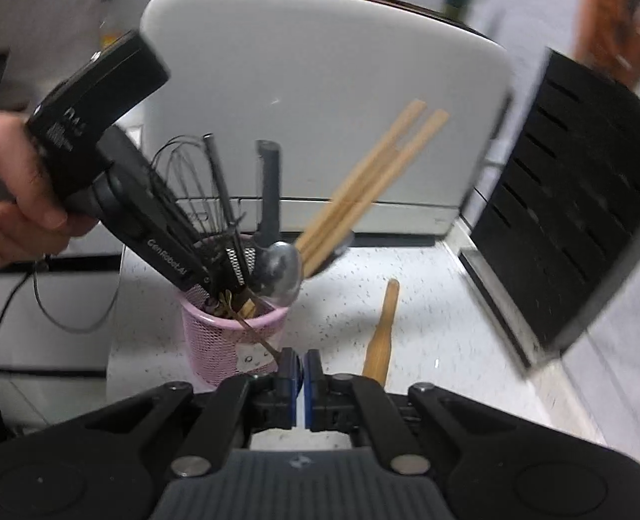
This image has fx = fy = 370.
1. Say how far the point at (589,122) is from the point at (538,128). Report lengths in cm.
6.0 centimeters
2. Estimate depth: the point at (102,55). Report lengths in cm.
13.7 centimeters
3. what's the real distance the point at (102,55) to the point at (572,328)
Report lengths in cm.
39.1 centimeters
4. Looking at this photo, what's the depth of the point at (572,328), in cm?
27.4 centimeters
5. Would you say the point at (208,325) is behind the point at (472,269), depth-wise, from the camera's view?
no
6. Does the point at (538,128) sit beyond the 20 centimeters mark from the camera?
yes
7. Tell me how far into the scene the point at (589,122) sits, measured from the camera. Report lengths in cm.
23.3 centimeters
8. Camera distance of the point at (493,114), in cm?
37.6 centimeters
